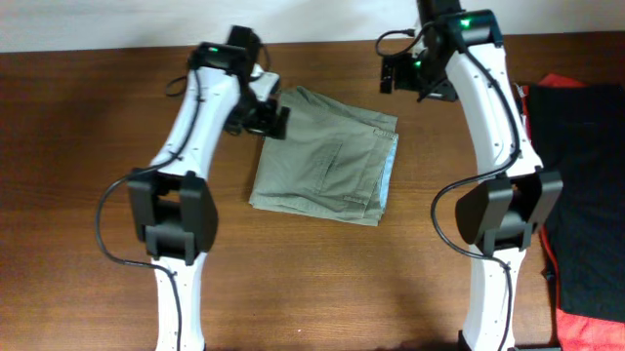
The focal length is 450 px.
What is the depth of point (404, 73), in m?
0.76
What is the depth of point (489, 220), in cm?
54.5
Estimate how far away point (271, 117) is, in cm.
80.5
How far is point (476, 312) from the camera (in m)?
0.66
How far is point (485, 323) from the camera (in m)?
0.65
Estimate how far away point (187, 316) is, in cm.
63.1
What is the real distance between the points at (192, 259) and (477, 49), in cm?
45.9
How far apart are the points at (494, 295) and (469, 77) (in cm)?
30.4
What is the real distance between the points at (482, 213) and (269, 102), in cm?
43.6
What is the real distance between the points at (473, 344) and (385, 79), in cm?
45.3
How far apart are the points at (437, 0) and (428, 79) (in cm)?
12.4
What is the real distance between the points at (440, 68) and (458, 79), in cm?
8.4
